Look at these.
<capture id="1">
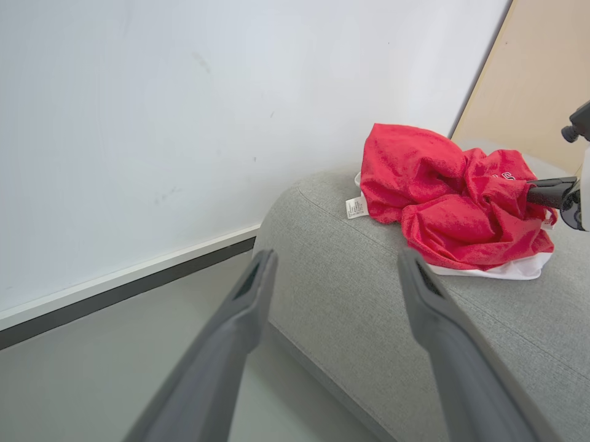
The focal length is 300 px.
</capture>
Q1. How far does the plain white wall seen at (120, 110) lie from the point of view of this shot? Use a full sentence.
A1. In camera coordinates, the plain white wall seen at (120, 110) has a depth of 0.454 metres.

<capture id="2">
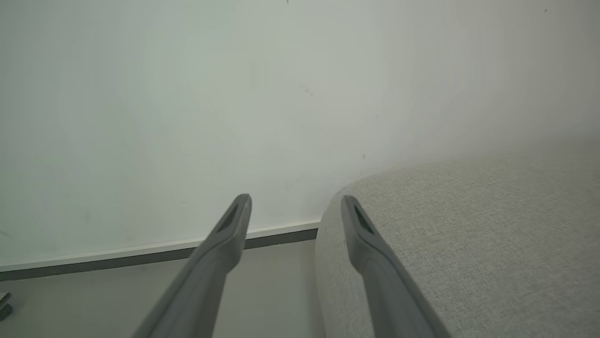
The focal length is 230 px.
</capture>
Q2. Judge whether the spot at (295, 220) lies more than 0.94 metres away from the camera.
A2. nope

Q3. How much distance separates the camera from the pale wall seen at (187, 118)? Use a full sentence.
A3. The picture puts the pale wall seen at (187, 118) at a depth of 0.490 metres.

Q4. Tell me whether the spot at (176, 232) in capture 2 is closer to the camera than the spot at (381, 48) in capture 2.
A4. nope

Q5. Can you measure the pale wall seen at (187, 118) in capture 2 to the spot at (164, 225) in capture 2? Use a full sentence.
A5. As the crow flies, the pale wall seen at (187, 118) in capture 2 to the spot at (164, 225) in capture 2 is 0.319 metres.

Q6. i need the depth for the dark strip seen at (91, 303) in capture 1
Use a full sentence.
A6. The dark strip seen at (91, 303) in capture 1 is at a depth of 0.560 metres.

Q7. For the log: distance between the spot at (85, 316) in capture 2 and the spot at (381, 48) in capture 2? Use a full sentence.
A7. The distance separating the spot at (85, 316) in capture 2 and the spot at (381, 48) in capture 2 is roughly 0.920 metres.

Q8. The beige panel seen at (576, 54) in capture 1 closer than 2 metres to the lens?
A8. yep

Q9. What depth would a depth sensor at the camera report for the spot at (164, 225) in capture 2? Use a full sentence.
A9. Along the camera's viewing axis, the spot at (164, 225) in capture 2 is 0.629 metres out.

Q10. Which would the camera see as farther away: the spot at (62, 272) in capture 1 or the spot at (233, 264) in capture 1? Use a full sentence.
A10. Comparing the spot at (233, 264) in capture 1 and the spot at (62, 272) in capture 1, the more distant object is the spot at (233, 264) in capture 1.

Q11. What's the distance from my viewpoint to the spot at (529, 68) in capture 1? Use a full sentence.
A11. The camera is separated from the spot at (529, 68) in capture 1 by 1.104 metres.

